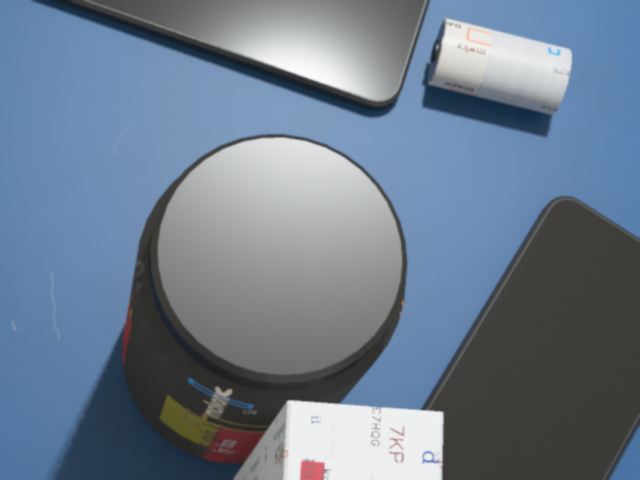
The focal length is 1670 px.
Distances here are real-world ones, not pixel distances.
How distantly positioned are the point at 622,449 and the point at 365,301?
17.5cm

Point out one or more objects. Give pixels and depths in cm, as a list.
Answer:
- jar [259,291]: 47.5 cm

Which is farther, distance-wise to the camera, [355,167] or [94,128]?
[94,128]

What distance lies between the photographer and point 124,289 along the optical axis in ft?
1.993

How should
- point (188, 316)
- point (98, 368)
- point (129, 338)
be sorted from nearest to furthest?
point (188, 316) → point (129, 338) → point (98, 368)

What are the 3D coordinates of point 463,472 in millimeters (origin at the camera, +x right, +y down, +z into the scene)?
(52, 84, 599)

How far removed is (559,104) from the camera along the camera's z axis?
63.5cm

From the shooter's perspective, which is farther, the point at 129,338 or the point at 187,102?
the point at 187,102

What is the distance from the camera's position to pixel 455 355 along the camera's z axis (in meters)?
0.612

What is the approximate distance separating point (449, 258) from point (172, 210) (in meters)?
0.178

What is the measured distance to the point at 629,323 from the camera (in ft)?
2.049

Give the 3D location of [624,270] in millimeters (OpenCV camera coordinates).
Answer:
(115, 12, 630)

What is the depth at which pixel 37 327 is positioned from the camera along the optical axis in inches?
23.56

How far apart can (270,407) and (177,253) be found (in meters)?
0.054

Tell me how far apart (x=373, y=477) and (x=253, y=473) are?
0.255ft

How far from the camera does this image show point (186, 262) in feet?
1.555

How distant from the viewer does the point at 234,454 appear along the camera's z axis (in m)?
0.569

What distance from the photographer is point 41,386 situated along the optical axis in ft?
1.945
